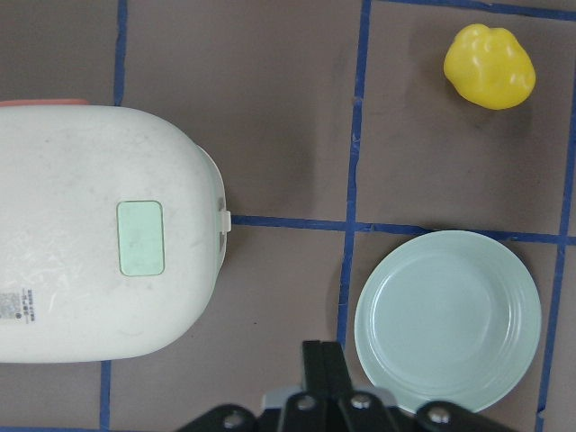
(1) The pale green rectangular button: how long?
A) 0.04 metres
B) 0.01 metres
C) 0.02 metres
D) 0.03 metres
Solution: A) 0.04 metres
(2) For a 0.01 metres opening, is the pale green rectangular button narrow enough?
A) No
B) Yes
Solution: A) No
